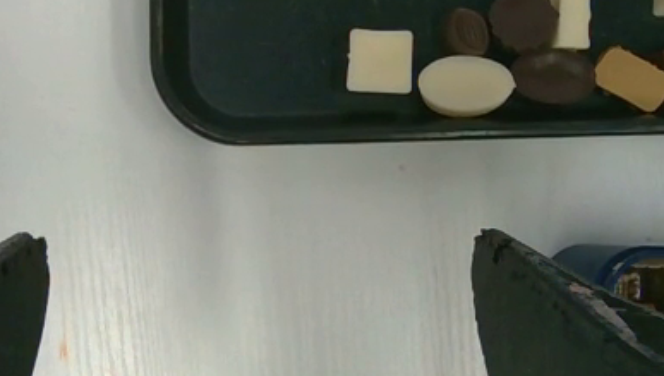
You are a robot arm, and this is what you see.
Input: What's the length of the vector from pixel (x=148, y=306) to pixel (x=587, y=248), in millimetres? Roughly is fine. Return JSON.
Output: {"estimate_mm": 191}
Input: Camera-to-pixel (x=366, y=7) range, in millimetres? Roughly is fine. Return JSON.
Output: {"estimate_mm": 336}
Input: is the camera less than 520 millimeters away from pixel (x=587, y=248)
Return JSON.
Output: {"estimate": true}
Input: Could you estimate how far pixel (x=148, y=306) is from the camera, in millimetres? Roughly is fine. Return JSON.
Output: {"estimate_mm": 318}
Input: For this image, determine the depth of pixel (x=319, y=280). Measure in millimetres. Roughly is fine. Return JSON.
Output: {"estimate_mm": 327}
Input: How far does the camera sit from pixel (x=630, y=275), in millimetres? Roughly is fine. Return JSON.
Output: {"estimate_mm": 295}
Input: how far away is pixel (x=630, y=275) from pixel (x=285, y=260)
Measure in millimetres. Roughly is fine. Return JSON.
Output: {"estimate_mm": 138}
